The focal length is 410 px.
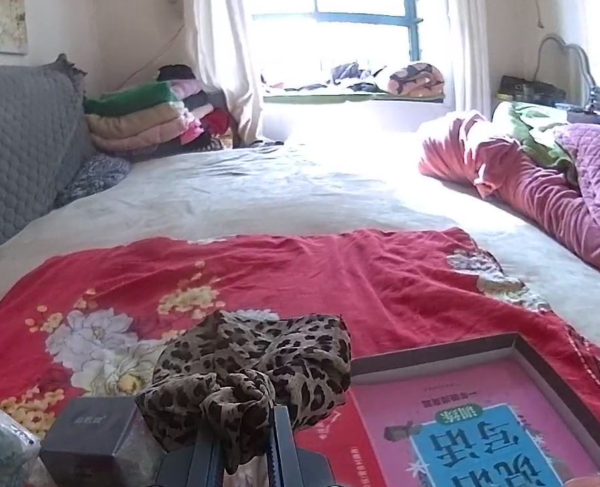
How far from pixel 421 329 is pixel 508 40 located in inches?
130.74

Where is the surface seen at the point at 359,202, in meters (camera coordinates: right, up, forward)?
(0.145, 0.101, 0.995)

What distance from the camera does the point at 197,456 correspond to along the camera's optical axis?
0.282 ft

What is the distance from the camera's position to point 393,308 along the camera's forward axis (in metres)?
0.53

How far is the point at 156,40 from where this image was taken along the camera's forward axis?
253.4 cm

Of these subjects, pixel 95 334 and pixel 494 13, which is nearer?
pixel 95 334

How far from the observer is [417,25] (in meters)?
3.38

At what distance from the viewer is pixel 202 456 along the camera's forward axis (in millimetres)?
86

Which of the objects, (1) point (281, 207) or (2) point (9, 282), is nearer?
(2) point (9, 282)

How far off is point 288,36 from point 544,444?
364.0cm

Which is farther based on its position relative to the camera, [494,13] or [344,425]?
[494,13]

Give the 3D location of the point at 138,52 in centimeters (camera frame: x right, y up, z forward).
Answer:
(-108.1, 140.3, 253.6)

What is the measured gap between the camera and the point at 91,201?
1.17 meters

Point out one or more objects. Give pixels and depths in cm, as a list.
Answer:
- red floral blanket [190,281]: 61.3 cm
- open red box [509,454]: 28.9 cm
- leopard-print scrunchie [257,381]: 12.2 cm

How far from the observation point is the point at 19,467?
127 millimetres

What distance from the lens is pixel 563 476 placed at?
10.09 inches

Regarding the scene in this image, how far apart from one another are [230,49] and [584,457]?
9.128ft

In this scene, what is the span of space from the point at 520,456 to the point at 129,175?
1.64 meters
